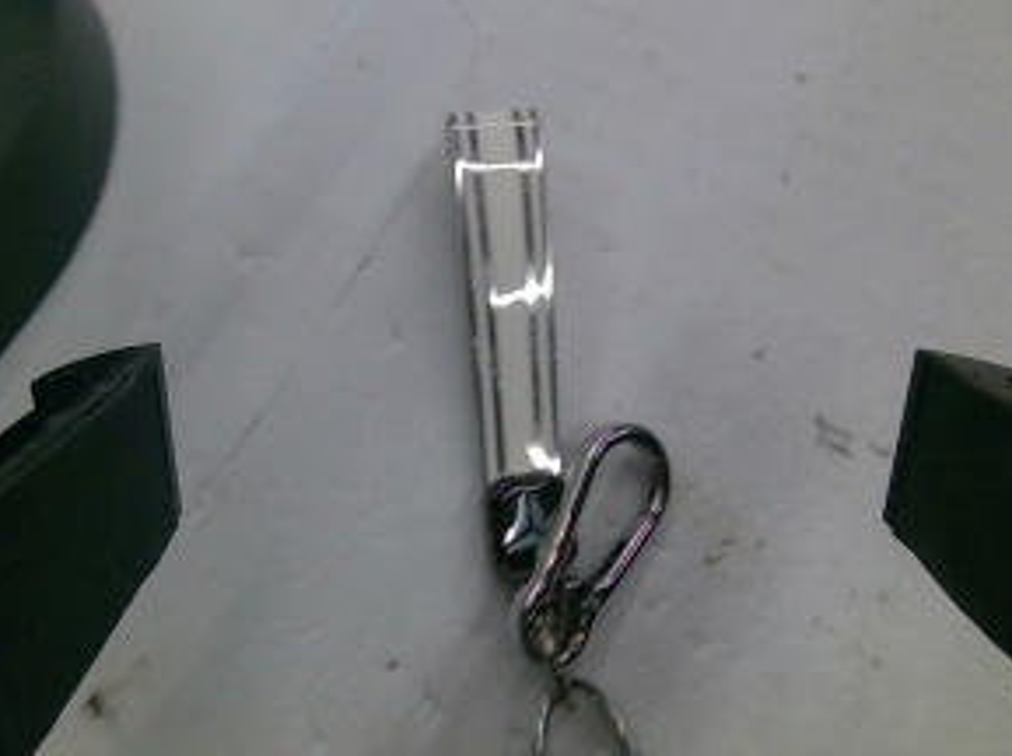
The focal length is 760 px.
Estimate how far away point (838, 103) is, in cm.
17.3
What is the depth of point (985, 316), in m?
0.158
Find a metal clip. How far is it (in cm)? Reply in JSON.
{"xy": [562, 603], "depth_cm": 13.2}
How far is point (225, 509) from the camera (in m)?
0.145
